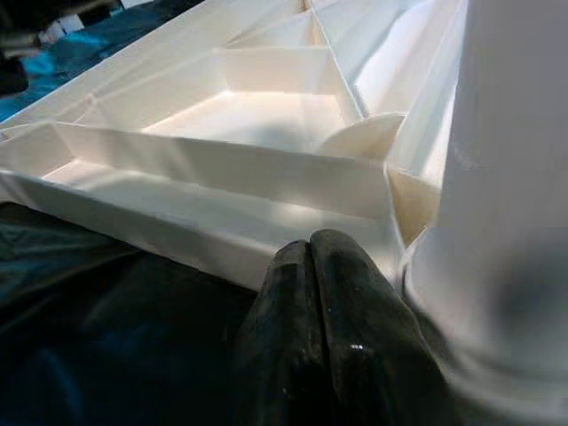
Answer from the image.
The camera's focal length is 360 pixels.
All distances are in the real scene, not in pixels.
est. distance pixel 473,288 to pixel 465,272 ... 0.4 cm.
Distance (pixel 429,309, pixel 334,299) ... 3.3 cm.
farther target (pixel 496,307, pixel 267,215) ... Pixel 267,215.
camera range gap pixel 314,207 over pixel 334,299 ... 7.9 cm.
